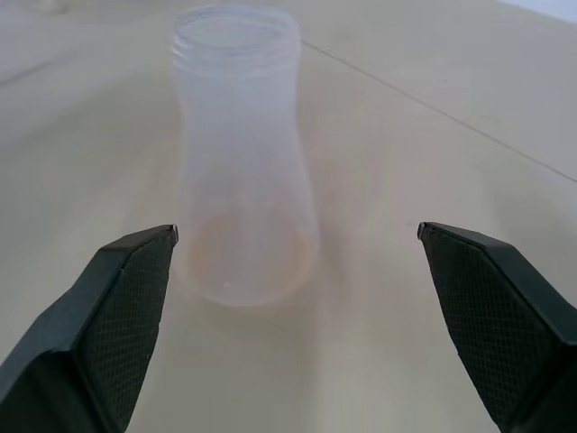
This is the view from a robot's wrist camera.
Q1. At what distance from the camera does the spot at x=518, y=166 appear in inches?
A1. 10.8

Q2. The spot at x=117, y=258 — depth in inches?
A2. 2.8

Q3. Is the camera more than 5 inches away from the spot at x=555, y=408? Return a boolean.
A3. False

